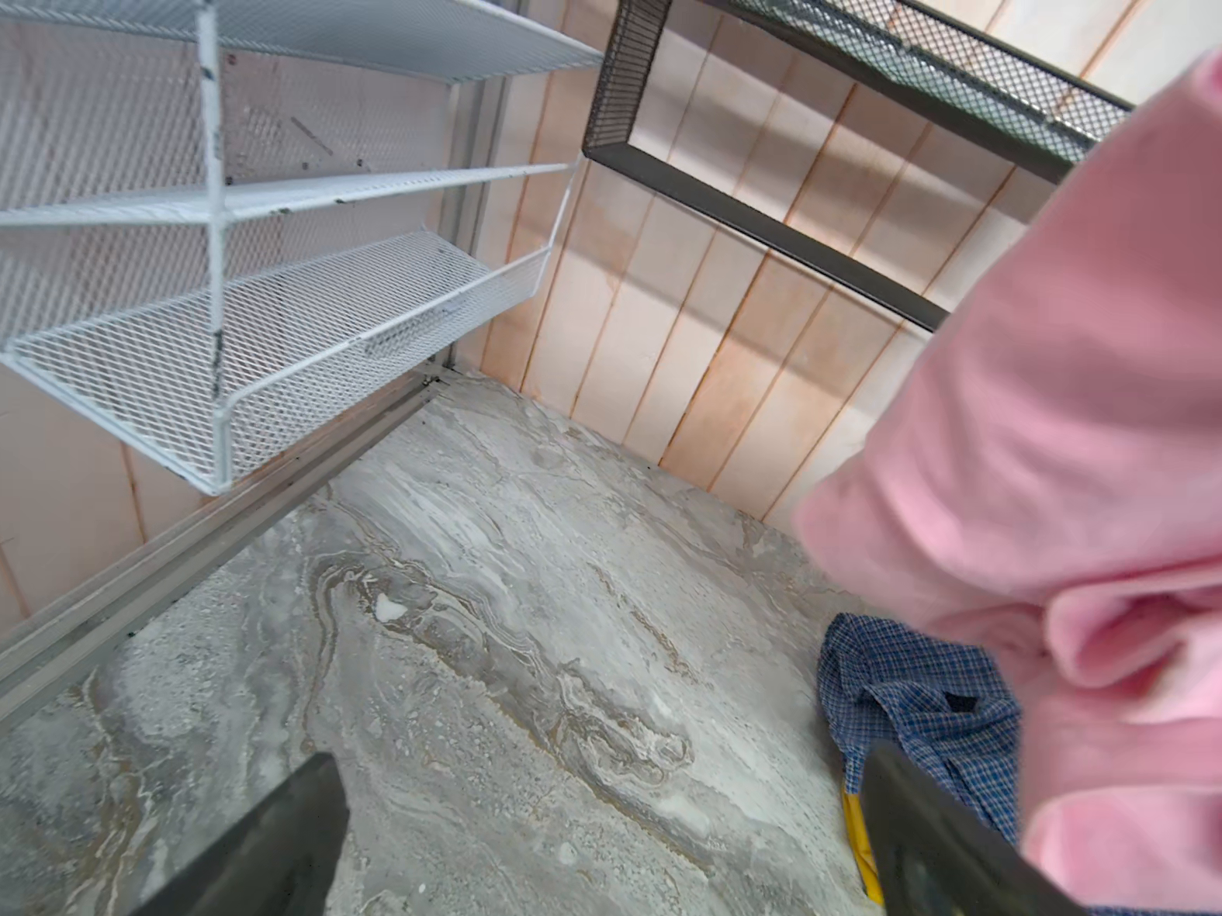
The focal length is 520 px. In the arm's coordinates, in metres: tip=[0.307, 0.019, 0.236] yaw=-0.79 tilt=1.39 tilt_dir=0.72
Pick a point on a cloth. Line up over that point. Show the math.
Cloth: pixel (1120, 485)
Where the gripper would land: below the picture
Error right in the picture ~ 0.109 m
Error up in the picture ~ 0.052 m
Picture right, in the arm's axes = (cos(yaw), sin(yaw)) = (cos(-0.79), sin(-0.79)) = (0.704, -0.710)
Picture up, in the arm's axes = (-sin(yaw), cos(yaw)) = (0.710, 0.704)
Move = error right * picture right + error up * picture up = 0.109 * (0.704, -0.710) + 0.052 * (0.710, 0.704) = (0.114, -0.041) m
New position = tip + move = (0.307, 0.019) + (0.114, -0.041) = (0.421, -0.022) m
Length of the move = sqrt(0.114**2 + (-0.041)**2) = 0.121 m
Lined up already (within 0.02 m)? 0.121 >= 0.02, so no
